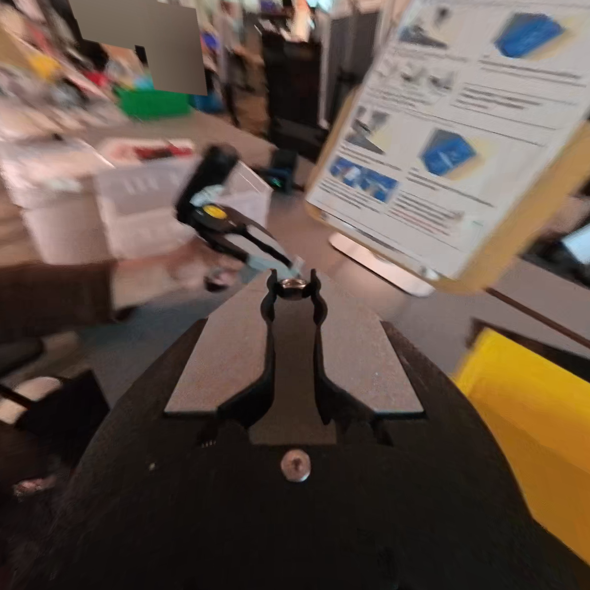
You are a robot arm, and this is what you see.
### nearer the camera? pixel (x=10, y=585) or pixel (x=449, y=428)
pixel (x=449, y=428)

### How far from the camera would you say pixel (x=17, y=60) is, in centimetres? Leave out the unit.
114.8

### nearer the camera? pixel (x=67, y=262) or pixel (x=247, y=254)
pixel (x=247, y=254)

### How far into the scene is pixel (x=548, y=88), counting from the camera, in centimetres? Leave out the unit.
28.8

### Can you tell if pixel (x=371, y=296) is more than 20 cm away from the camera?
Yes

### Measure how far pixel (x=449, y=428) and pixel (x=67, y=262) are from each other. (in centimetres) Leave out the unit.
60.0

